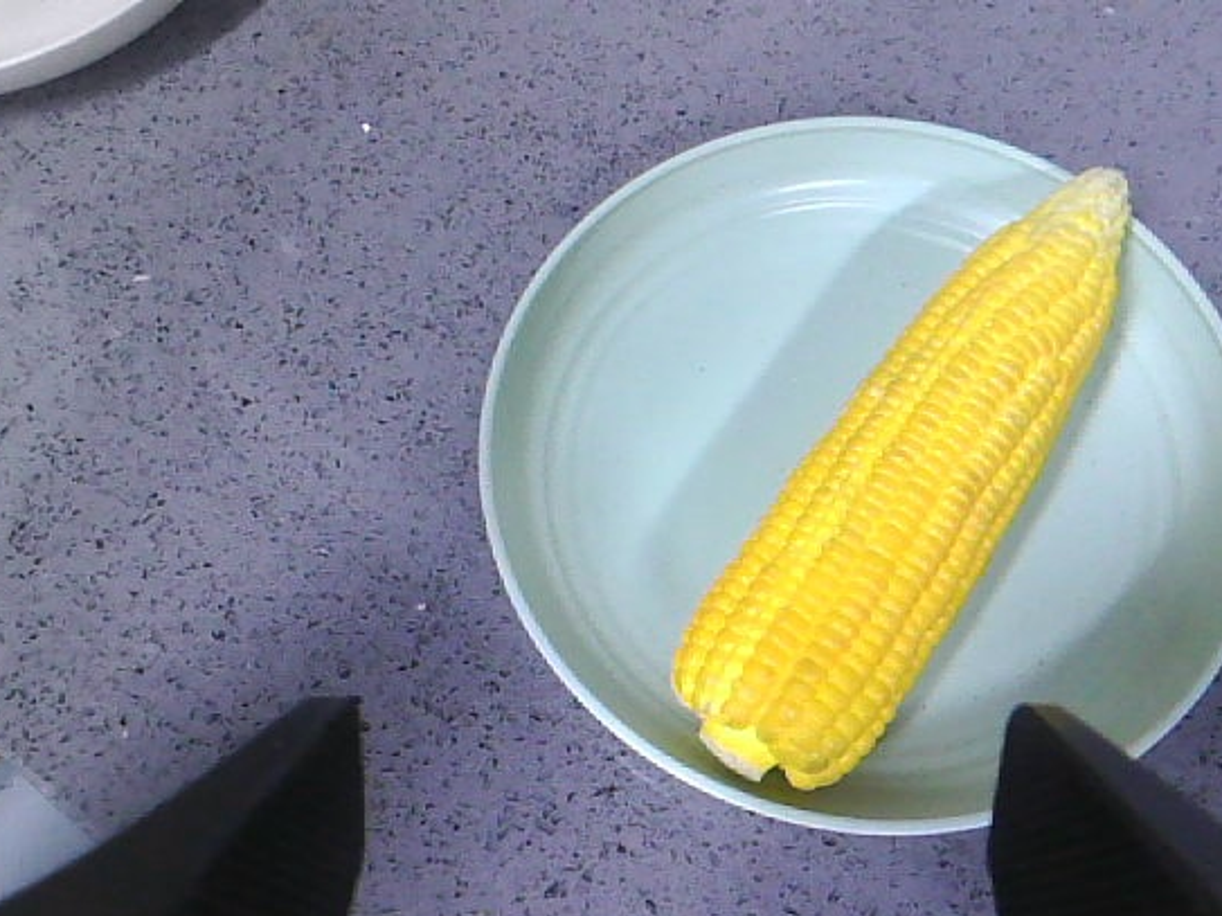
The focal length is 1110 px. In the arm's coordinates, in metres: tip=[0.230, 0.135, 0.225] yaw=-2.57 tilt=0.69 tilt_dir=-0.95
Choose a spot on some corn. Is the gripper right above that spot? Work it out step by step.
Corn: at (806, 647)
Going straight down, the gripper lands at: (702, 825)
Error right in the image ≈ 0.022 m
Error up in the image ≈ 0.036 m
Image right, in the arm's axes = (cos(yaw), sin(yaw)) = (cos(-2.57), sin(-2.57)) = (-0.841, -0.541)
Image up, in the arm's axes = (-sin(yaw), cos(yaw)) = (0.541, -0.841)
Move = error right × image right + error up × image up = 0.022 × (-0.841, -0.541) + 0.036 × (0.541, -0.841) = (0.001, -0.042) m
New position = tip + move = (0.230, 0.135) + (0.001, -0.042) = (0.231, 0.093) m
Length of the move = √(0.001² + (-0.042)²) = 0.042 m
Lined up (within 0.02 m)? 0.042 ≥ 0.02, so no
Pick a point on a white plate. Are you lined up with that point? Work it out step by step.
White plate: at (701, 327)
Going straight down, the gripper lands at: (702, 825)
Error right in the image ≈ -0.001 m
Error up in the image ≈ 0.136 m
Image right, in the arm's axes = (cos(yaw), sin(yaw)) = (cos(-2.57), sin(-2.57)) = (-0.841, -0.541)
Image up, in the arm's axes = (-sin(yaw), cos(yaw)) = (0.541, -0.841)
Move = error right × image right + error up × image up = -0.001 × (-0.841, -0.541) + 0.136 × (0.541, -0.841) = (0.074, -0.114) m
New position = tip + move = (0.230, 0.135) + (0.074, -0.114) = (0.304, 0.021) m
Length of the move = √(0.074² + (-0.114)²) = 0.136 m
Lined up (within 0.02 m)? 0.136 ≥ 0.02, so no
